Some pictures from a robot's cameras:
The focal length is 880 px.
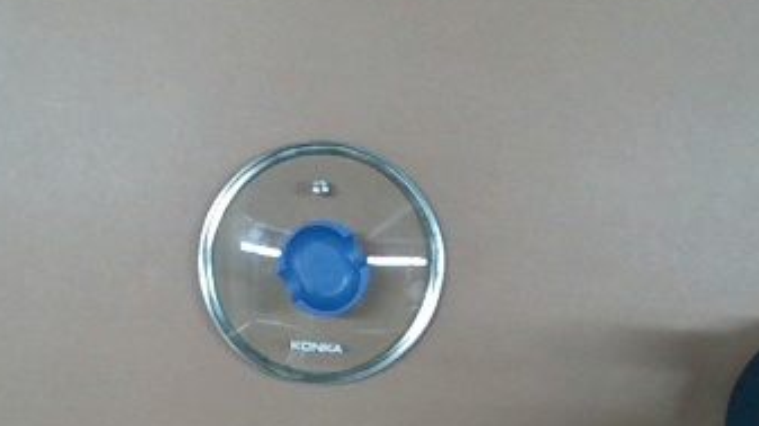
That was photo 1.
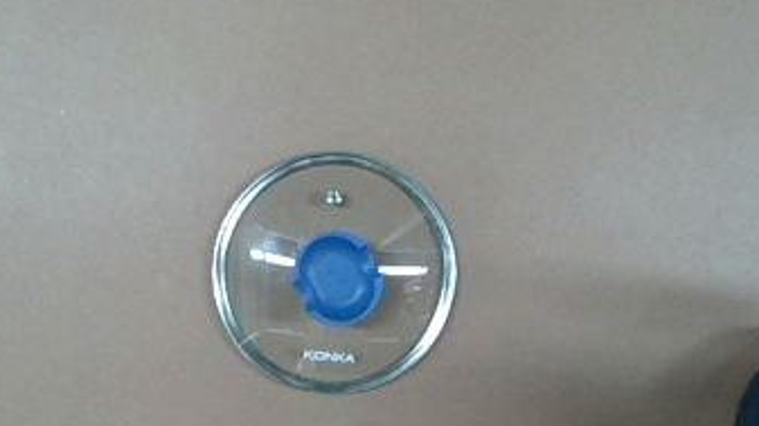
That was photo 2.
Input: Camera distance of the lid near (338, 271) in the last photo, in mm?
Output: 569
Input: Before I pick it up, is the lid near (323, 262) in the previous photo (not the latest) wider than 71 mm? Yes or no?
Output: yes
